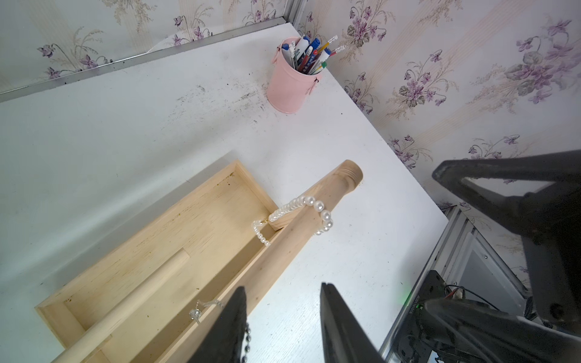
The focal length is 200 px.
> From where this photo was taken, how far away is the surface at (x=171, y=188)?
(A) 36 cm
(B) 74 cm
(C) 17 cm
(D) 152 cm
A
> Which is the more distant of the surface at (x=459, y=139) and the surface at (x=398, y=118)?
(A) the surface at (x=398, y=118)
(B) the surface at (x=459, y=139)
A
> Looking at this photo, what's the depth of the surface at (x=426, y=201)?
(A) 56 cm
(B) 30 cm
A
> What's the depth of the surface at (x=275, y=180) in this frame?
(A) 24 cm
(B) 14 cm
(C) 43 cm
C
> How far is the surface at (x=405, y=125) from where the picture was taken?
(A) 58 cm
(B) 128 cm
A
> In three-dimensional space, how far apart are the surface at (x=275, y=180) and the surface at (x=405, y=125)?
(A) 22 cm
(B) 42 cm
B
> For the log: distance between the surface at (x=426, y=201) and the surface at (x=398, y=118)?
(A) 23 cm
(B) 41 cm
A
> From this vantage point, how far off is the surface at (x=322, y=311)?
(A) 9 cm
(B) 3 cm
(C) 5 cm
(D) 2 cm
A
